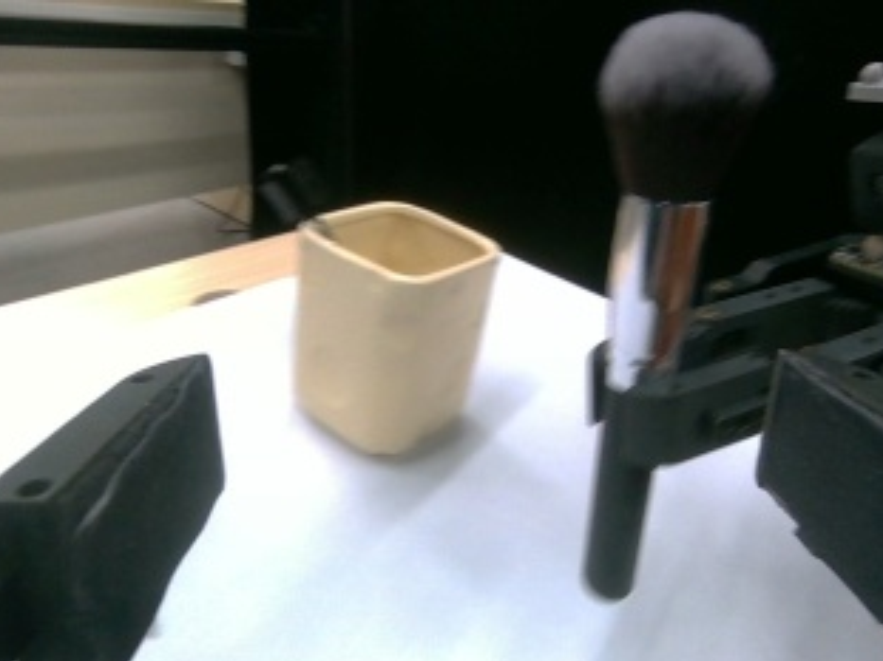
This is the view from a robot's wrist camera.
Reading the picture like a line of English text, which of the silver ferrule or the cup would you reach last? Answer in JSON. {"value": "the silver ferrule"}
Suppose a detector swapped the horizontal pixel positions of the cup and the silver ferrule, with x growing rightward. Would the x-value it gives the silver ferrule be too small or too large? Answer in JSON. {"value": "too small"}
